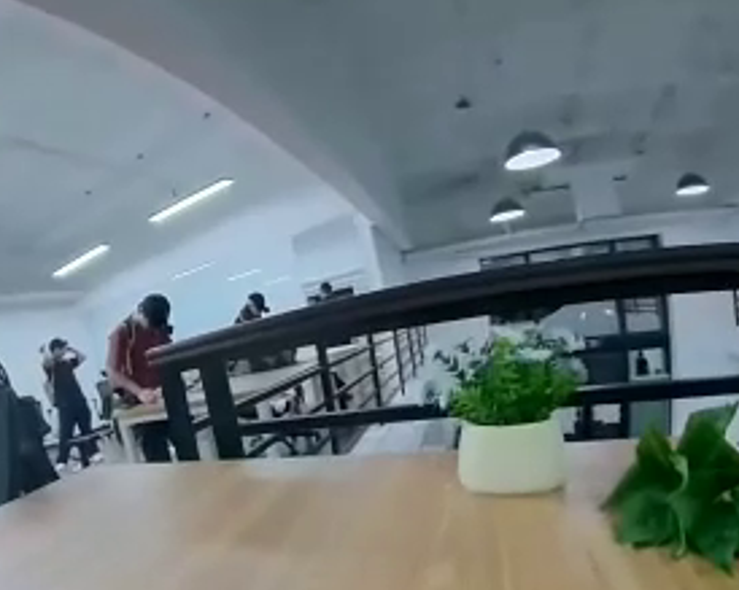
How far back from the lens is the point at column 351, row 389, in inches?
108.5 in.
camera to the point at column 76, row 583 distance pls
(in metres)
0.269 m.
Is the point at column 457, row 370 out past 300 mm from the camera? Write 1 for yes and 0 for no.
1
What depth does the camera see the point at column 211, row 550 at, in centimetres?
34.9 cm.
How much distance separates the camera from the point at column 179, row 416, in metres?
0.972 m.
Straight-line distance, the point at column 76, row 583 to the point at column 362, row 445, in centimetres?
251.5 cm.
